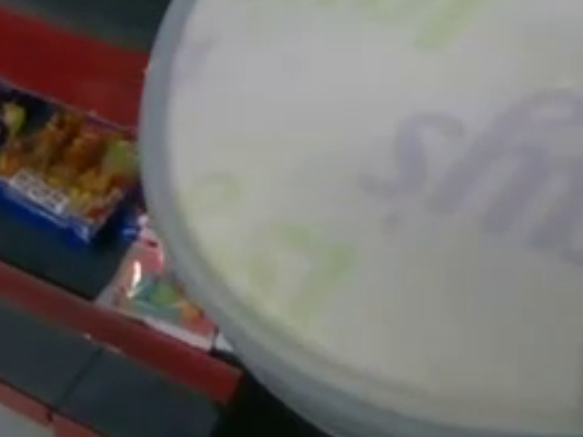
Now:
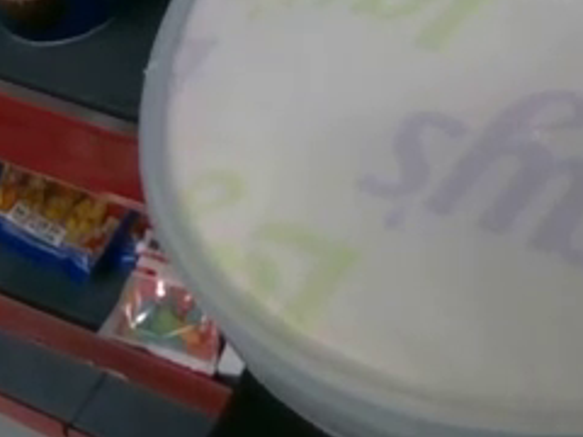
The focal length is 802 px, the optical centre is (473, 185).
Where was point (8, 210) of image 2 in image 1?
[11, 175]
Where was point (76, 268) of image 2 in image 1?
[76, 237]
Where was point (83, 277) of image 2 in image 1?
[83, 247]
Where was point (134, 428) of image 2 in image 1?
[120, 415]
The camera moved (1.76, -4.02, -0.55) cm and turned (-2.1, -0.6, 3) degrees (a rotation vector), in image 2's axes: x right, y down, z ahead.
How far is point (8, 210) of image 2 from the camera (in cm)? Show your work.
Match in image 1: (11, 175)
Lens distortion: small
Without the rotation = (11, 175) rotated by (2.1, 0.6, -3) degrees = (21, 170)
Disparity in y = 170 − 210 = -40 px
Pixels from centre = 170 − 185 = -15 px
Depth = (focal length × move down − pixels from centre × move ahead) / disparity = (802 × (-4.02) − (-15) × (-0.55)) / (-40) = (-3224.04 − 8.25) / (-40) = -3232.29 / (-40) = 80.8 cm
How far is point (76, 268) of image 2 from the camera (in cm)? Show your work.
Match in image 1: (76, 237)
Lens distortion: small
Without the rotation = (76, 237) rotated by (2.1, 0.6, -3) degrees = (90, 228)
Disparity in y = 228 − 268 = -40 px
Pixels from centre = 228 − 185 = 43 px
Depth = (focal length × move down − pixels from centre × move ahead) / disparity = (802 × (-4.02) − 43 × (-0.55)) / (-40) = (-3224.04 − (-23.65)) / (-40) = -3200.39 / (-40) = 80.0 cm
